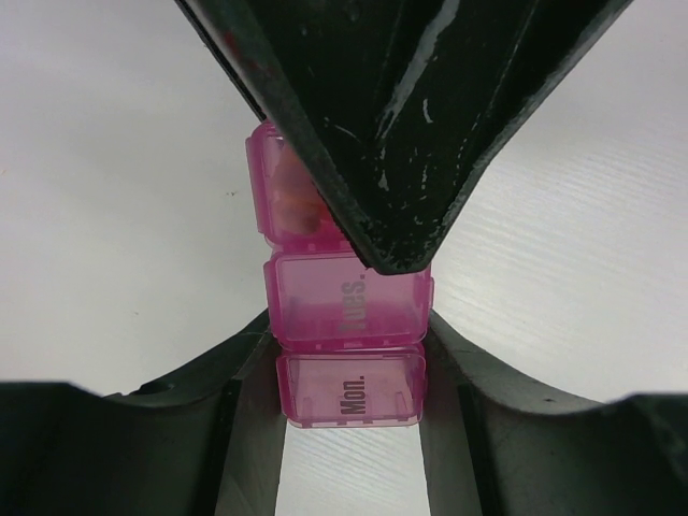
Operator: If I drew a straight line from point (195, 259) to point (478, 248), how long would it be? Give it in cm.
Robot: Close to 15.2 cm.
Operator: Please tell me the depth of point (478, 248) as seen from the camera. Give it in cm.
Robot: 21.5 cm from the camera.
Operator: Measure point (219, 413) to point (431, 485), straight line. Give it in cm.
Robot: Around 6.9 cm, point to point.
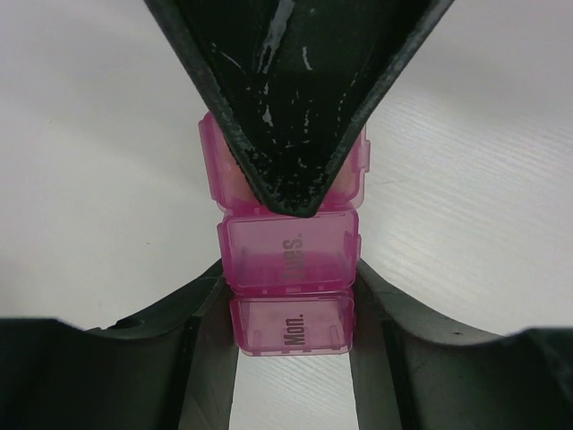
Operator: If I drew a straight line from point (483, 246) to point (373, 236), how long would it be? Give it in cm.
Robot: Close to 6.5 cm.
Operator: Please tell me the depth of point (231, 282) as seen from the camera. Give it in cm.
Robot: 10.5 cm from the camera.
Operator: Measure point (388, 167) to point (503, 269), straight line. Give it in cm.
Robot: Around 9.1 cm, point to point.
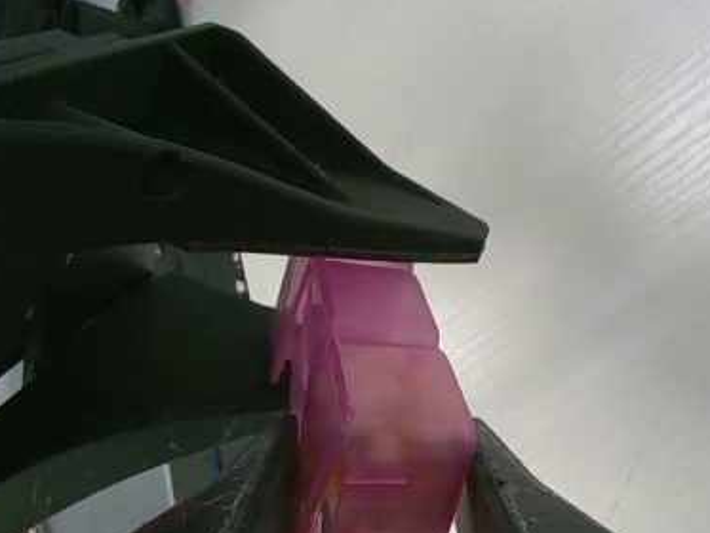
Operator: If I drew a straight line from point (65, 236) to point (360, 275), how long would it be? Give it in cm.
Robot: Close to 5.7 cm.
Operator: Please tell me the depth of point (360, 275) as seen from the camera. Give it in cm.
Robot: 15.2 cm from the camera.
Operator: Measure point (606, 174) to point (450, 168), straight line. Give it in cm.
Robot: Around 7.4 cm, point to point.
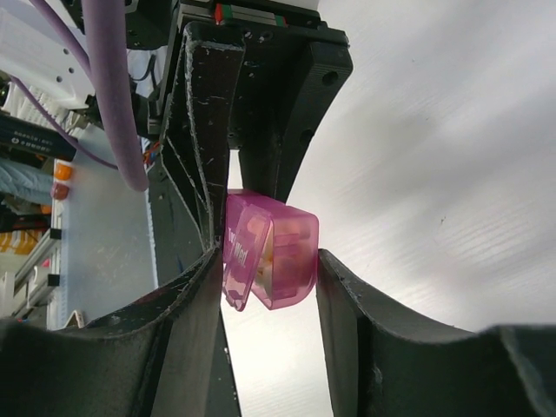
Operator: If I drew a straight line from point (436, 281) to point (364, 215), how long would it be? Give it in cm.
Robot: Close to 8.3 cm.
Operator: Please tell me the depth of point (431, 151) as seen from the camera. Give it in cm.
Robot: 28.0 cm from the camera.
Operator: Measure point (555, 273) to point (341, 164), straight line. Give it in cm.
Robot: Around 18.8 cm, point to point.
